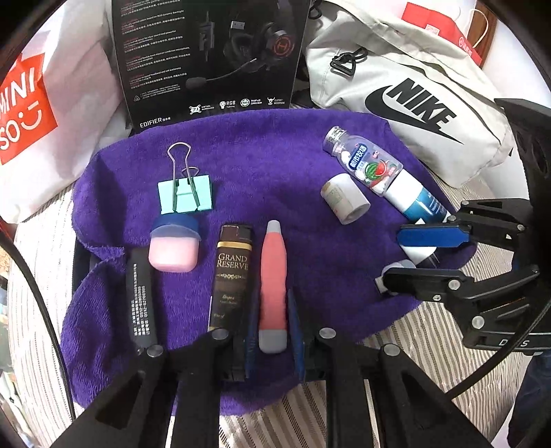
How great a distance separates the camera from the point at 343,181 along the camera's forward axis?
15.2 cm

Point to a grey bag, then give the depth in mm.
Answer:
[413, 103], 177 mm

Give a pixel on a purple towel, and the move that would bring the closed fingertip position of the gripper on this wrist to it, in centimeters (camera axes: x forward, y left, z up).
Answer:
[310, 165], offset (6.5, -3.7, 10.6)

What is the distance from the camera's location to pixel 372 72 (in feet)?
0.590

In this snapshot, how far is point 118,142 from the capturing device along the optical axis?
0.146 m

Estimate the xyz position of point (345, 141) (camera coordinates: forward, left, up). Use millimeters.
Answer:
(181, -71, 95)

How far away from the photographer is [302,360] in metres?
0.070

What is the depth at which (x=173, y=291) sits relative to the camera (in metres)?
0.125

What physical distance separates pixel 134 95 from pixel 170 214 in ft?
0.545

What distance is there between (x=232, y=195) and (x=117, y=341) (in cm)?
13.8

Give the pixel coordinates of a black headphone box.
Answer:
[210,54]

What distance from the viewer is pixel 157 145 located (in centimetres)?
16.0

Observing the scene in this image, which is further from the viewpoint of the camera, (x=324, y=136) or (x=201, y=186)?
(x=324, y=136)

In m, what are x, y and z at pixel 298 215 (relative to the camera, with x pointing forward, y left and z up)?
(0.165, -0.020, 0.019)

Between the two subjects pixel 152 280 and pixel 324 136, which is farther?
pixel 324 136

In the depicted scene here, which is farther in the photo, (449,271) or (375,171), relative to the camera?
(375,171)

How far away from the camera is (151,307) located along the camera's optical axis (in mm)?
110

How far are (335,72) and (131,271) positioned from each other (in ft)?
0.991

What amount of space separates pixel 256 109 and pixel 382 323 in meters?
0.270

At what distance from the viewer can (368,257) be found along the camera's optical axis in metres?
0.154
